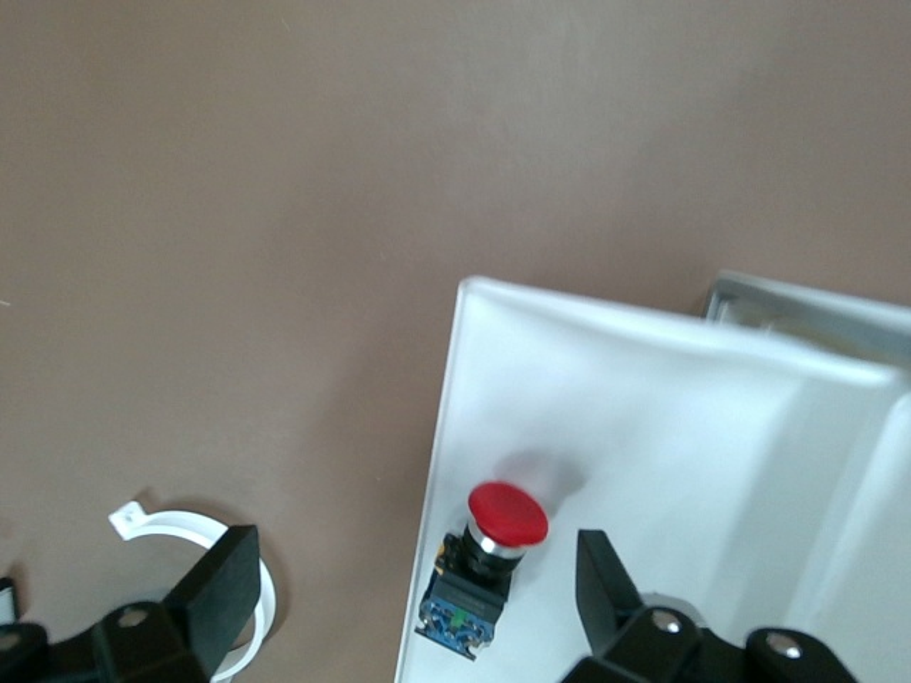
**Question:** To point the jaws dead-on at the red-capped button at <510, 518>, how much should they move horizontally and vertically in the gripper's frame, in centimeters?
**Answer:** right: 3.3 centimeters and down: 2.3 centimeters

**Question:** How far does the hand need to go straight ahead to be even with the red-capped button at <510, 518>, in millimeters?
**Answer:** approx. 68 millimeters

